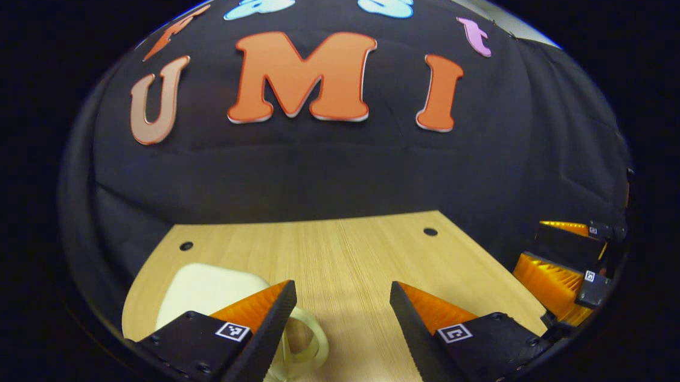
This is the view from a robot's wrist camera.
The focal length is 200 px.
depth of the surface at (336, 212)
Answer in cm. Approx. 72.2 cm.
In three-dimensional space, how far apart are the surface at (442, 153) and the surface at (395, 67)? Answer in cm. Approx. 39.1 cm.
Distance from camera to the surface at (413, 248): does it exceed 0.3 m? Yes.
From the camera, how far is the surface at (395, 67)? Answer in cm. Approx. 45.9 cm.
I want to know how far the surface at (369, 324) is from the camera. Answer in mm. Approx. 326 mm.
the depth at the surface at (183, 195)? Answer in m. Approx. 0.536 m.
